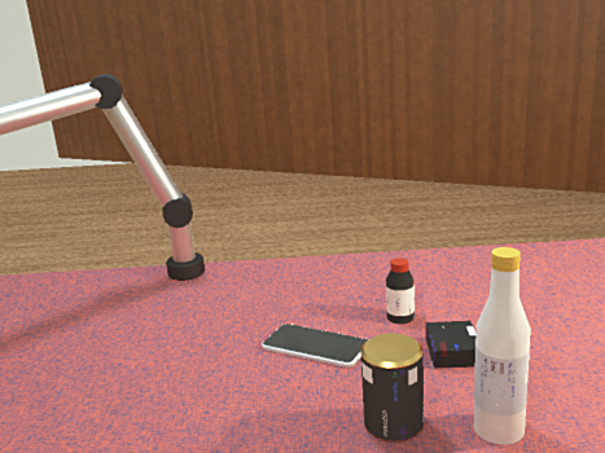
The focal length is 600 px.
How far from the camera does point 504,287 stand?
64.8cm

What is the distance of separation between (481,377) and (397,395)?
99 millimetres

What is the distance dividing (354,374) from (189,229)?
0.51m

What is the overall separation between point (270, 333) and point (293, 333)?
4.5 centimetres

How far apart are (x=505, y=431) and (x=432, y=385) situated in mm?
143

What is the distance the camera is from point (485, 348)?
0.67 meters

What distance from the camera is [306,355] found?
2.976 ft

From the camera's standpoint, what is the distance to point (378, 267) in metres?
1.21

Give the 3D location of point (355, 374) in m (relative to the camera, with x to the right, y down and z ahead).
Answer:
(0.077, 0.212, 0.860)

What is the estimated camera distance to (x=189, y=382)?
87.8cm

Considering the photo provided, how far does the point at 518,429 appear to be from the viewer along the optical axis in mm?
695

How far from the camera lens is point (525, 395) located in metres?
0.69

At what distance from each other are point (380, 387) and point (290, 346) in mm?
262

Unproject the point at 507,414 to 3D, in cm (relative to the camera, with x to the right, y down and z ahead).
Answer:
(23.6, 21.7, 68.4)

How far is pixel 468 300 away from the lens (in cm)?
104.4

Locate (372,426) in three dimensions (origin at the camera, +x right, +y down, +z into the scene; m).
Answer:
(0.085, 0.241, 0.723)

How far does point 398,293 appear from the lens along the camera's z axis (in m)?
0.97
